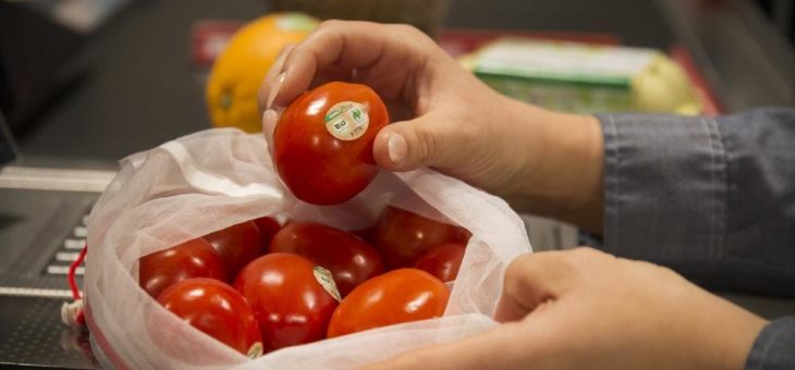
Query: Any idea how wide the red tomato near x=329, y=142 is? Tell me briefly.
Result: 59 millimetres wide.
Query: How far back from the lens is the yellow fruit? Answer in a sentence.
Result: It's roughly 929 millimetres from the lens.
Query: I want to know how far the shirt cuff near x=664, y=190 is from the camera. Tell me briefly.
Result: Looks like 808 millimetres.
Query: Let me know the length of the yellow fruit. Tell me briefly.
Result: Approximately 84 millimetres.
Query: What's the minimum gripper opening that fits around the shirt cuff near x=664, y=190? Tell me briefly.
Result: Just about 92 millimetres.
Query: distance from camera to the red tomato near x=329, y=142? Tell me briefly.
Result: Roughly 677 millimetres from the viewpoint.
